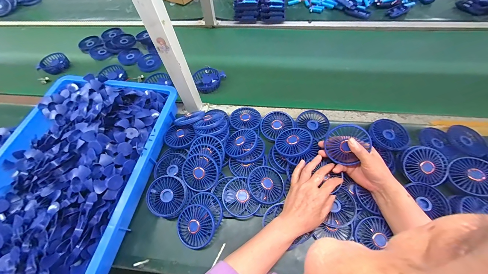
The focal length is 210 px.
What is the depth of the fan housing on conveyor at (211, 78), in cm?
70.4
